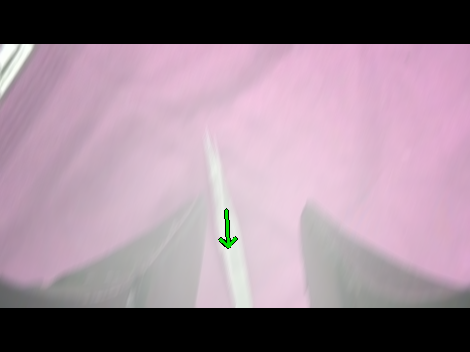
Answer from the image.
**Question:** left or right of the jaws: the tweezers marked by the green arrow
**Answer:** left

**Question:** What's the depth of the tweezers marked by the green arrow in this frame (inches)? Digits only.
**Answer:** 8.0

